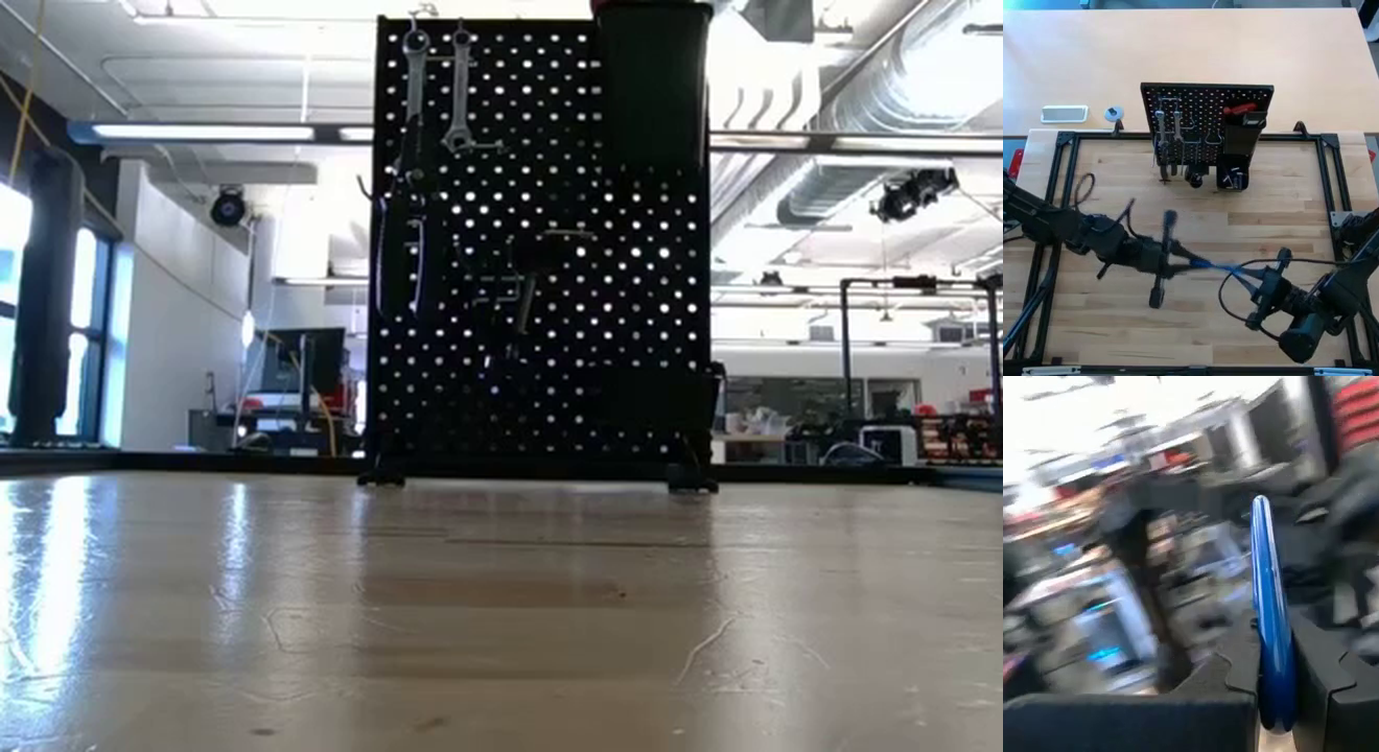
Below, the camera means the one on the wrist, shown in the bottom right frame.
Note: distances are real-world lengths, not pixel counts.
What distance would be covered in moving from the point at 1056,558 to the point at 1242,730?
3920mm

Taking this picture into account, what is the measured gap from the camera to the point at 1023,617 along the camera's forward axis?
3190mm

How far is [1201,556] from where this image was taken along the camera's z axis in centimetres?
240.4

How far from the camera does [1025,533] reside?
3.733 metres

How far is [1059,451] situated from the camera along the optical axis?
4.132 meters

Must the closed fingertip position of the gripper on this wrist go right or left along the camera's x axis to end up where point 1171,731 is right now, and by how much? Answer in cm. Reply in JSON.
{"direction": "left", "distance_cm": 2.9}

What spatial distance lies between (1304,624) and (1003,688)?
2.602 m

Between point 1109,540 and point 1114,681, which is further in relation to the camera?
point 1114,681

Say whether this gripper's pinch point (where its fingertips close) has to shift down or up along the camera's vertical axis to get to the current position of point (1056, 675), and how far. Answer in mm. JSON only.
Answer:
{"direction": "down", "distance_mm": 876}

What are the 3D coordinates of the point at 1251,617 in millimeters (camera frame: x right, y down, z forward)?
(18, 15, 95)

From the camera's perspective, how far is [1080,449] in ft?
13.613

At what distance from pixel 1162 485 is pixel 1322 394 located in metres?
0.262

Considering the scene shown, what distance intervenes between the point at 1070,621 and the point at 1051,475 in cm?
181.9

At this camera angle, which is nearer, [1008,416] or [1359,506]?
[1359,506]

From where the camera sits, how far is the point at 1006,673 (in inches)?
93.88

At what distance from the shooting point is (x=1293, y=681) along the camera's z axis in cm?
7.4

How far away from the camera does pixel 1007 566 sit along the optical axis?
363.4 centimetres

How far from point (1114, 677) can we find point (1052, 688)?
530 millimetres

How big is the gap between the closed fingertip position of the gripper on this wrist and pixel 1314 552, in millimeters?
150

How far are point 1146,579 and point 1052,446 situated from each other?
415.3 centimetres

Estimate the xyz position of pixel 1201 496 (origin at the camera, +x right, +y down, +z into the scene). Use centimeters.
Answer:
(1.3, -7.3, 37.2)

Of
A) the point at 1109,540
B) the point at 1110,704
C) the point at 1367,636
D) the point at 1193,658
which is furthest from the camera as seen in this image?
the point at 1193,658

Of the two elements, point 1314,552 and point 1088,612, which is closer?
point 1314,552

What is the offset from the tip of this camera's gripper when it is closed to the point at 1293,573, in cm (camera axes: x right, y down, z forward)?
(5.0, -1.3, 13.8)

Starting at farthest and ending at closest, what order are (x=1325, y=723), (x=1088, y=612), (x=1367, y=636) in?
(x=1088, y=612) → (x=1367, y=636) → (x=1325, y=723)

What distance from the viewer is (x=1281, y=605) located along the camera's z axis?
0.284ft

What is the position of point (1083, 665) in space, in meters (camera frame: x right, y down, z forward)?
(-0.852, 0.818, 2.862)
